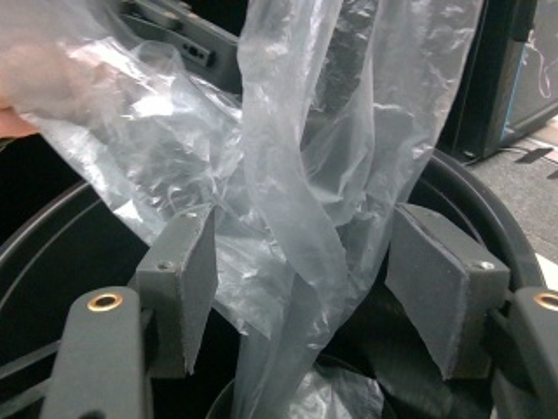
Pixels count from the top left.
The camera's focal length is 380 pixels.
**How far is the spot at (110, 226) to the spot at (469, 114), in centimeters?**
My estimate is 149 cm.

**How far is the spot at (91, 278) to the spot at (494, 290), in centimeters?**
My estimate is 24 cm.

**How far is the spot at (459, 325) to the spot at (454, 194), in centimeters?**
My estimate is 12 cm.

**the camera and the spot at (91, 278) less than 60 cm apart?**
Yep.

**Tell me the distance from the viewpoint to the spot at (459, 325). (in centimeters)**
Around 8 cm.

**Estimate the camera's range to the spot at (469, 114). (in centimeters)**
Approximately 144 cm.

